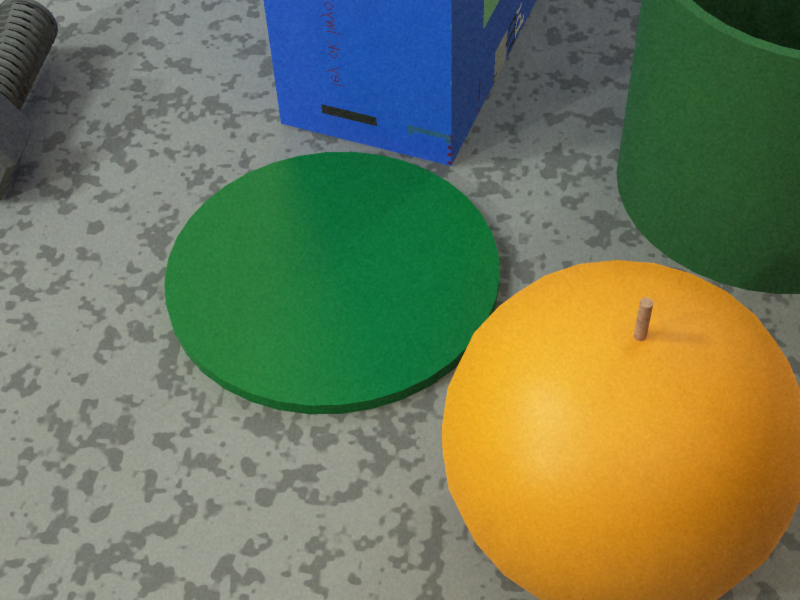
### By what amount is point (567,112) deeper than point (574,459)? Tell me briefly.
The front-to-back separation from point (574,459) back to point (567,112) is 153 mm.

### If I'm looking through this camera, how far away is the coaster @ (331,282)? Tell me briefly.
The camera sees the coaster @ (331,282) at a depth of 335 mm.

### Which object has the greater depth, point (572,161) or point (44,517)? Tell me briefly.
Depth comparison of point (572,161) and point (44,517): the farther is point (572,161).

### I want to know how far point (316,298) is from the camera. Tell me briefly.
The distance from the camera to point (316,298) is 331 mm.

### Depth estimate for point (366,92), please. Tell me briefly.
Relative to the camera, point (366,92) sits at a depth of 357 mm.

